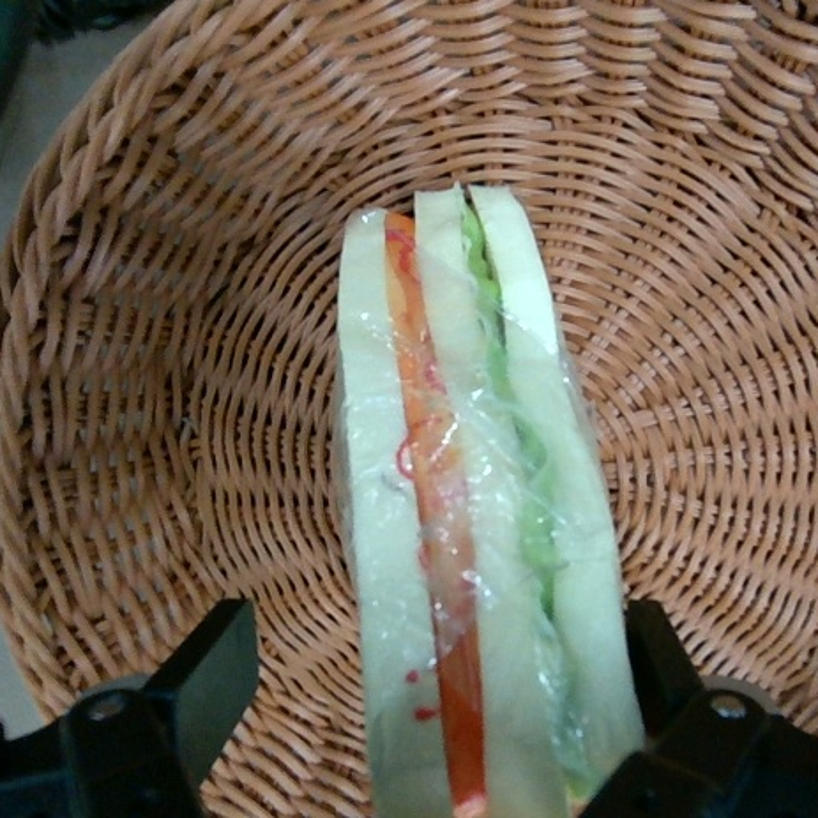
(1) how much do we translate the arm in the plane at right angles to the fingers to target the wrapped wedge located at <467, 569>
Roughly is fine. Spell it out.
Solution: Right one centimetre, then up three centimetres.
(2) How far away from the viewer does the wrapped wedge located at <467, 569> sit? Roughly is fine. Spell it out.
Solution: Twelve centimetres.
